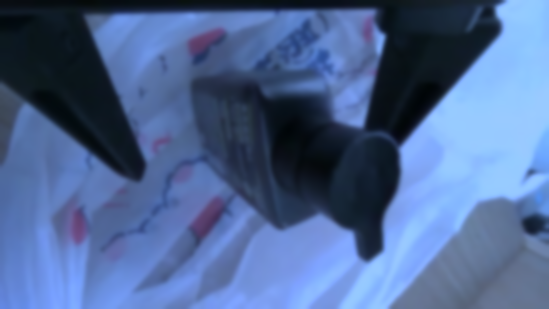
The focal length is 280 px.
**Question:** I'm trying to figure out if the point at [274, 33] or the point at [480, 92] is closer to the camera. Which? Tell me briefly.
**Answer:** The point at [480, 92] is in front.

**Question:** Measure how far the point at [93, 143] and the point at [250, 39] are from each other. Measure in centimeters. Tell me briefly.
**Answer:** My estimate is 12.5 cm.

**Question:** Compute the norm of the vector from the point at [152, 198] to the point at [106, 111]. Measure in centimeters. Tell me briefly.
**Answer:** They're about 11.9 cm apart.

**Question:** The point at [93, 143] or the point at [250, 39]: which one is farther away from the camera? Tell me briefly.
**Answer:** The farther one is the point at [250, 39].

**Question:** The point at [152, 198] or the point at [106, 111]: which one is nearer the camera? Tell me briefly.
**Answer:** The point at [106, 111] is nearer.

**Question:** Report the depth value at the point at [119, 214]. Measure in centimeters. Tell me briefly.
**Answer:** About 18.9 cm from the camera.

